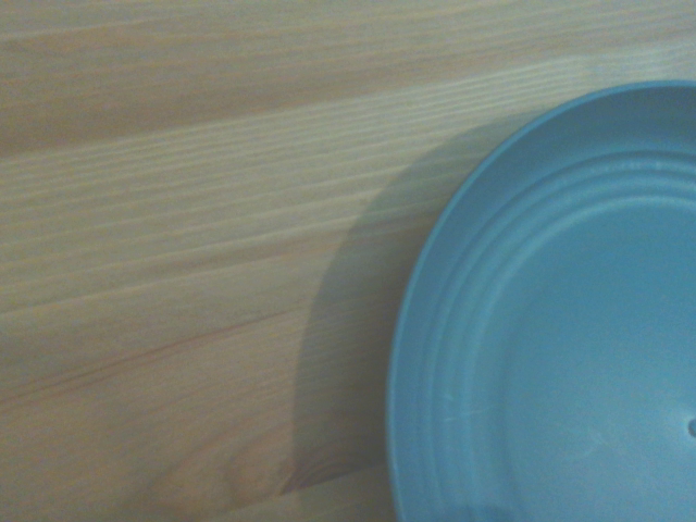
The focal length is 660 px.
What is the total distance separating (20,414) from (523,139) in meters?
0.152

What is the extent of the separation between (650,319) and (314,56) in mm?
131

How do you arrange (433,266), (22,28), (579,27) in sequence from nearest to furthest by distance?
(433,266) < (22,28) < (579,27)

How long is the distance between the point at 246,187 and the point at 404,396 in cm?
7.6

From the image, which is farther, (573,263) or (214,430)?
(573,263)

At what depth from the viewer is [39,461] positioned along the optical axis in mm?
169

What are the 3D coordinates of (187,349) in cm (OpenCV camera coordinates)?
(-4.4, 2.5, 18.1)

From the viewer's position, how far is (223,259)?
18.8 centimetres

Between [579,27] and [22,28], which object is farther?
[579,27]

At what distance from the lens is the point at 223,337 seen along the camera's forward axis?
0.183 meters

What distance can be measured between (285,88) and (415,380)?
0.321 ft

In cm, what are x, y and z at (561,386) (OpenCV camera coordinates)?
(6.1, 3.7, 19.1)

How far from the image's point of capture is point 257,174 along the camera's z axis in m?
0.196

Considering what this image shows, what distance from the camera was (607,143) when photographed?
0.202 meters

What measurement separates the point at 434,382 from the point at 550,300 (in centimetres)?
4.7

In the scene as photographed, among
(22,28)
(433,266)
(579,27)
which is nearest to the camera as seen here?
(433,266)

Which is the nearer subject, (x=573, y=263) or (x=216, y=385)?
(x=216, y=385)

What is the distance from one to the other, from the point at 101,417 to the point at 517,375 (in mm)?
114

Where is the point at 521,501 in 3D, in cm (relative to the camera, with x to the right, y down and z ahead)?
(4.6, 6.6, 18.0)

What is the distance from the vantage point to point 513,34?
22.5cm

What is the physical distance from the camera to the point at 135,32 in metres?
0.201

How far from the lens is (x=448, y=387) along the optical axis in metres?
0.180

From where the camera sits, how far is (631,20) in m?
0.235
